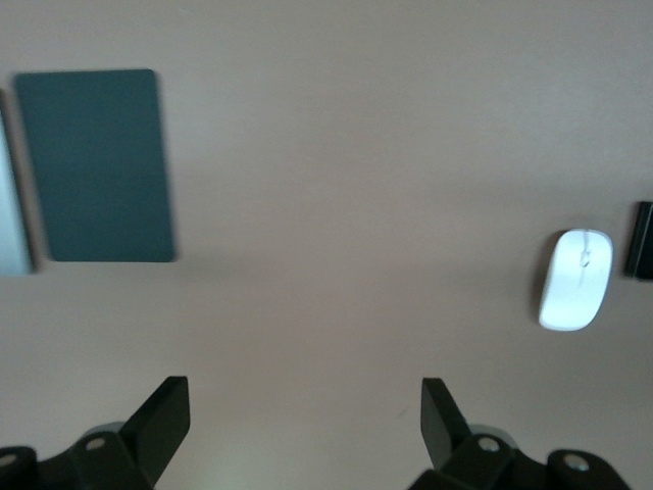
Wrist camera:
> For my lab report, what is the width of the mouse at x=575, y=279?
6.1 centimeters
